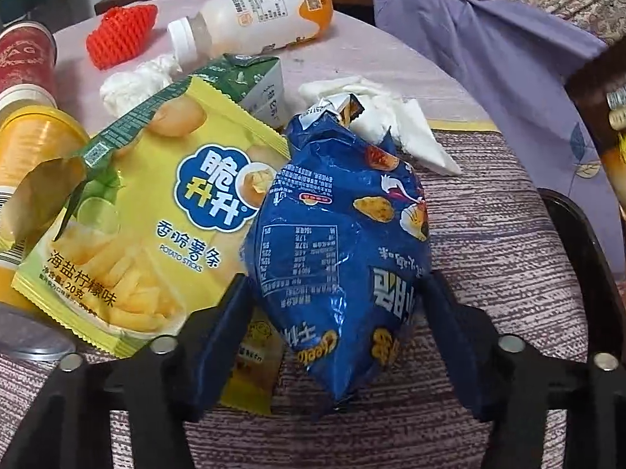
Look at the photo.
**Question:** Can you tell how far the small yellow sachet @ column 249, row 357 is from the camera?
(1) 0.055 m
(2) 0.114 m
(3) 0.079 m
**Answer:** 2

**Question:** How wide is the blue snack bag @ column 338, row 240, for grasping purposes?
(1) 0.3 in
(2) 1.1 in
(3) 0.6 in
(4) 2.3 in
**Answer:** 4

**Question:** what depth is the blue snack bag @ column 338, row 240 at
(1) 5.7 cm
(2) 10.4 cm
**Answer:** 2

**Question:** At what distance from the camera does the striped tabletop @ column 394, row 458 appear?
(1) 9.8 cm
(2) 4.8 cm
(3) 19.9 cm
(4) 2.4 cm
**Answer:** 1

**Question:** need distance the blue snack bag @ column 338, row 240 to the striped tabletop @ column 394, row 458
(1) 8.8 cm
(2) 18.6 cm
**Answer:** 1

